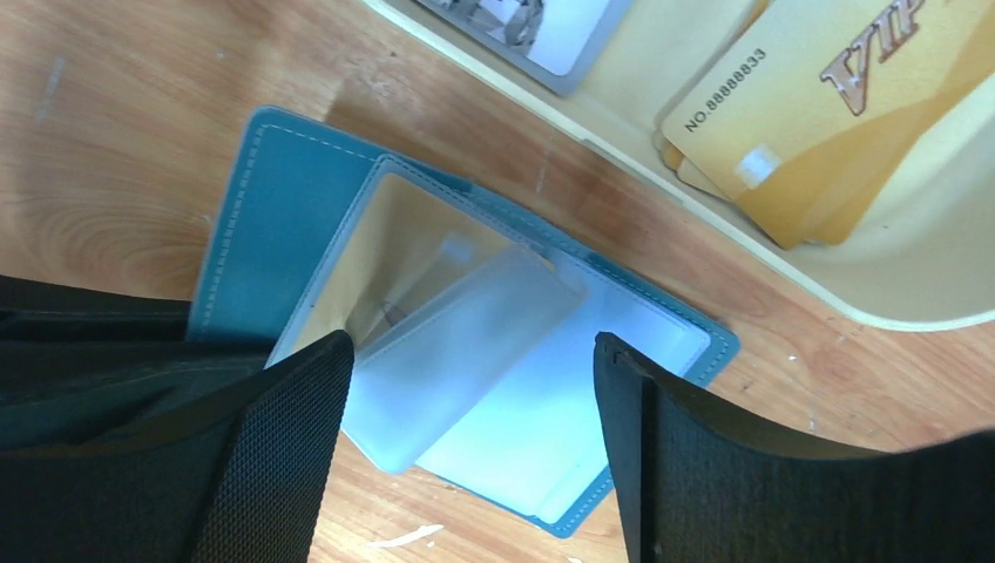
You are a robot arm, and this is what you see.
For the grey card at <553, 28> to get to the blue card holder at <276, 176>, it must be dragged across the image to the left.
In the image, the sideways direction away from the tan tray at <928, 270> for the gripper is left.
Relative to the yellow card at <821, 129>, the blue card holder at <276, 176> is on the left in the image.
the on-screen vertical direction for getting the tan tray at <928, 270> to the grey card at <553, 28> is up
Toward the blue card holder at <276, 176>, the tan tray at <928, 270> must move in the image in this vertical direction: up.
